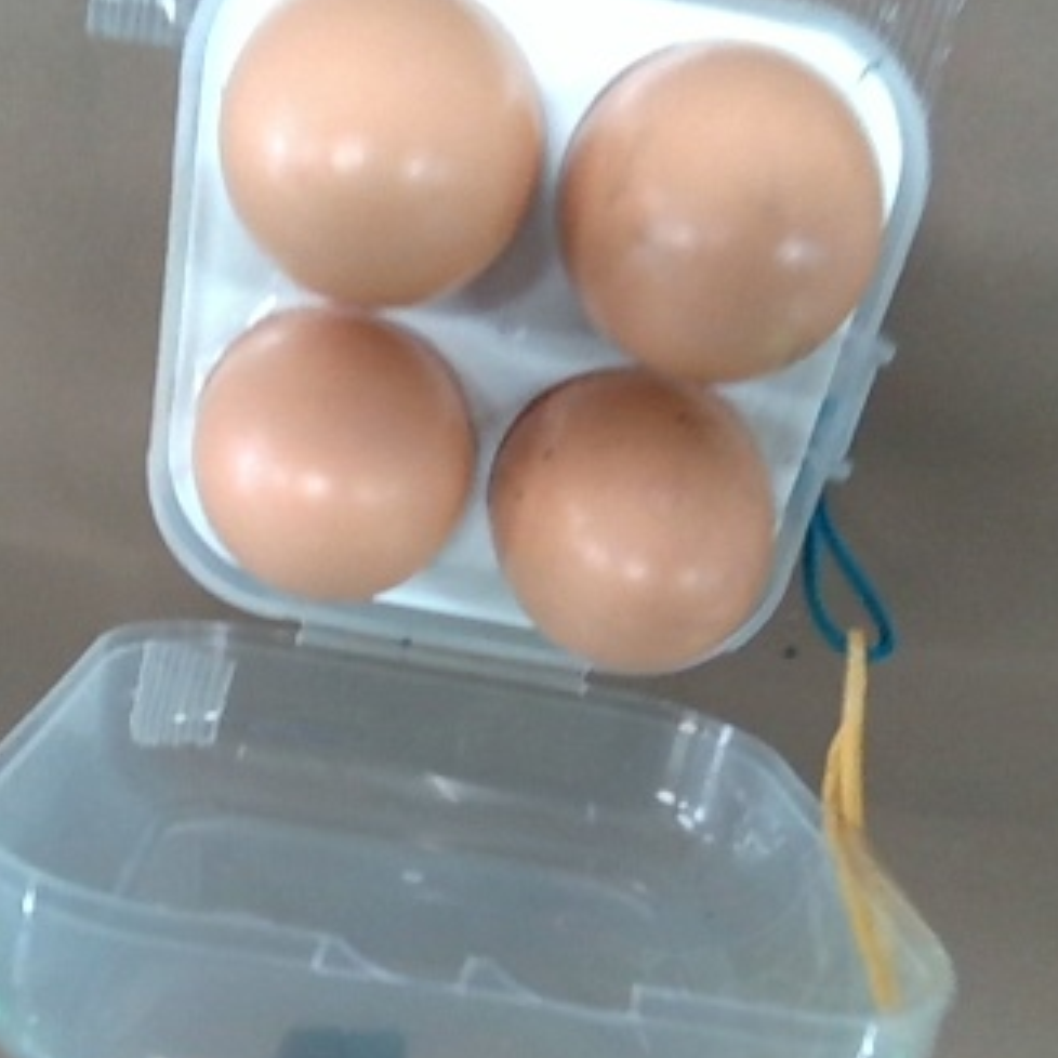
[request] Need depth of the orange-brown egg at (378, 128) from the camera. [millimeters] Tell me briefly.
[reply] Looking through the camera, the orange-brown egg at (378, 128) is about 156 mm away.
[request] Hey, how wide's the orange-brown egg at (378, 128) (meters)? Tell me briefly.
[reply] The orange-brown egg at (378, 128) is approximately 0.042 m in width.
